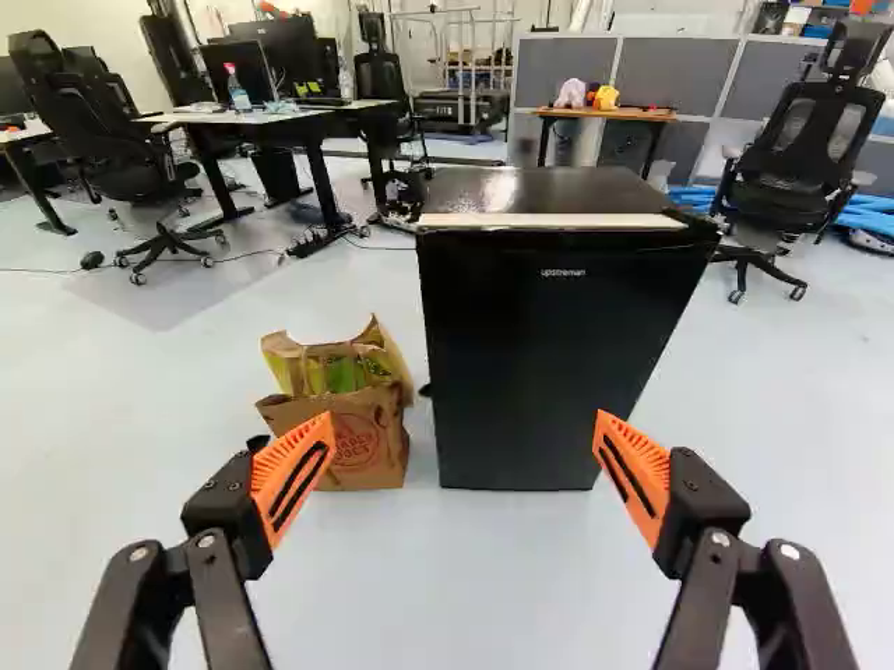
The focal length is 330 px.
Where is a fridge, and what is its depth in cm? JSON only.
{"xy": [558, 363], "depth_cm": 64.9}
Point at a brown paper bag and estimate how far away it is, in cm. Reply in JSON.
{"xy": [355, 420], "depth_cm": 90.0}
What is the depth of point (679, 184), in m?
2.890
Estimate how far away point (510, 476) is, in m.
0.932
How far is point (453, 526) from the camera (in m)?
0.908
